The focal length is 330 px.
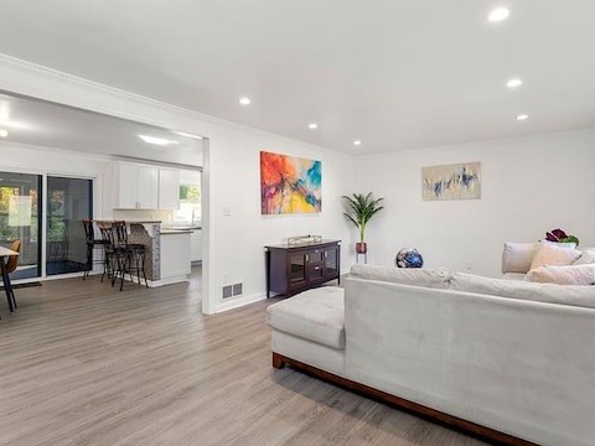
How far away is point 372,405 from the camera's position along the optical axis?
221cm

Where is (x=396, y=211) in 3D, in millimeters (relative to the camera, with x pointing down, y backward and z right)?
(-227, -6723, 1935)

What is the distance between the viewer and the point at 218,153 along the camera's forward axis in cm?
436

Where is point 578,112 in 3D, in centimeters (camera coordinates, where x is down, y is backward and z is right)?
(-134, -422, 338)

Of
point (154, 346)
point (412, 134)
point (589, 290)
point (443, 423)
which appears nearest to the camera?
point (589, 290)

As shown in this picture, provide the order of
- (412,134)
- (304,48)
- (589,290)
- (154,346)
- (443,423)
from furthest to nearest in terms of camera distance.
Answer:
(412,134)
(154,346)
(304,48)
(443,423)
(589,290)

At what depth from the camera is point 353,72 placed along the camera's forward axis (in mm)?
2931

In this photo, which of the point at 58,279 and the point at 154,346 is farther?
the point at 58,279

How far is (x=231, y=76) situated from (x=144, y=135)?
2.83m

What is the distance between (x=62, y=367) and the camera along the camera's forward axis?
2.64 meters

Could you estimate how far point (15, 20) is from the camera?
2.07m

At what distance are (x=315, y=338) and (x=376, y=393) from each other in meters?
0.52

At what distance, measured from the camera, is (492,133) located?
5219 millimetres

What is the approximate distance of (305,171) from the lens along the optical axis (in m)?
5.85

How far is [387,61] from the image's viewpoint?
273 centimetres

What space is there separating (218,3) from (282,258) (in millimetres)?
3444

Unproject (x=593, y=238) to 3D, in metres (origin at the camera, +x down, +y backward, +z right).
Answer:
(0.23, -5.08, 4.31)

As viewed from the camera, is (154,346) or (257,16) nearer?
(257,16)

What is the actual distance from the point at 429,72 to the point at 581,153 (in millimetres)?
3731

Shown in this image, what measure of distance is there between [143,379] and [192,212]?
22.5 ft

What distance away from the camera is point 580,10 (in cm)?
212

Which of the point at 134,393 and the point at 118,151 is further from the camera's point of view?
the point at 118,151

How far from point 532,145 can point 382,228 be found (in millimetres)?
2778
